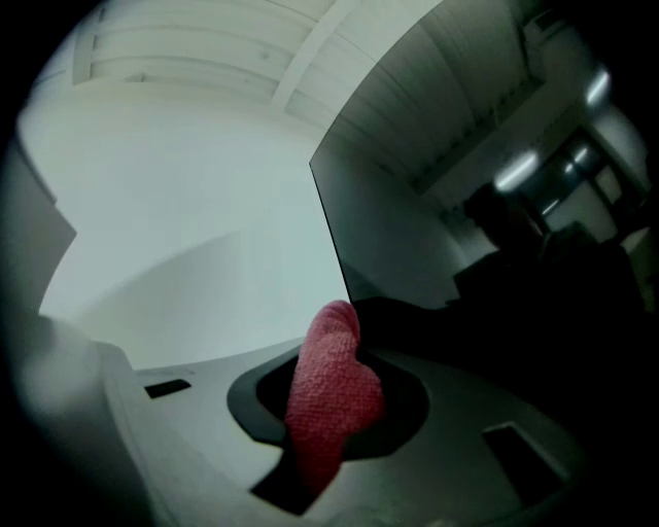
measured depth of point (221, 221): 0.236 meters.
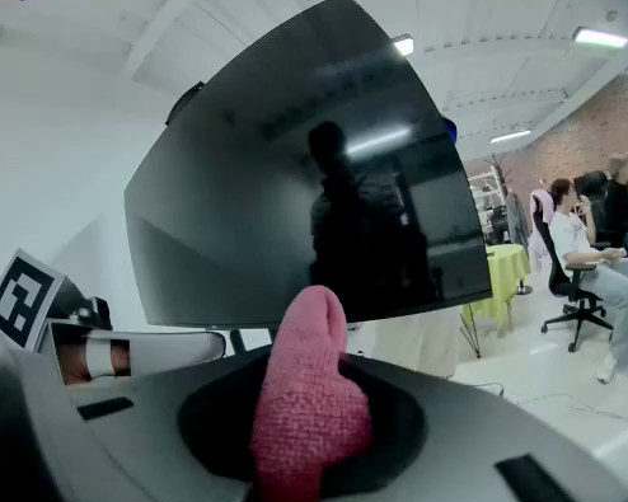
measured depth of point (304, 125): 0.331 meters.
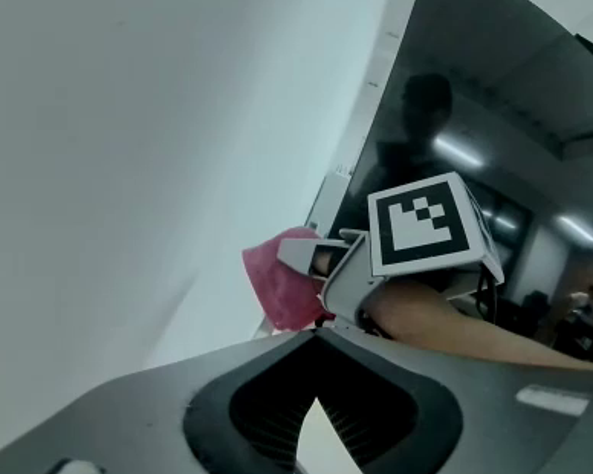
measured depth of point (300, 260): 0.211 meters.
